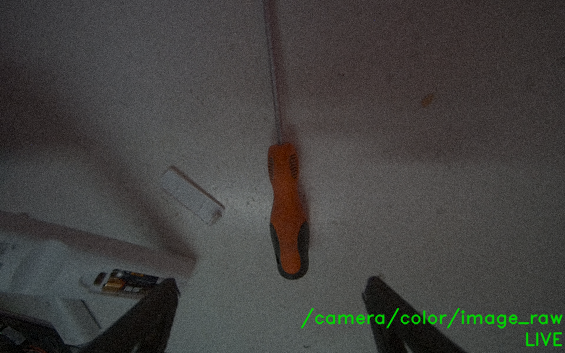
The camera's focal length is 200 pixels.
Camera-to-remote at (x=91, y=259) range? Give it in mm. 148
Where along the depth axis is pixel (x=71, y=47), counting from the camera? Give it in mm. 156
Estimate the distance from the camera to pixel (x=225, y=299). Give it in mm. 221
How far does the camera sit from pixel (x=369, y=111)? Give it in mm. 132
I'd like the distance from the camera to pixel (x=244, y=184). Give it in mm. 168
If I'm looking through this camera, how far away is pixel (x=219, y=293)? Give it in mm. 219
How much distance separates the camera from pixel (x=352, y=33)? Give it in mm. 120
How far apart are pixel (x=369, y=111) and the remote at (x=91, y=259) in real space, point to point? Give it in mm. 225
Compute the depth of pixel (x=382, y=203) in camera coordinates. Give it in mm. 152
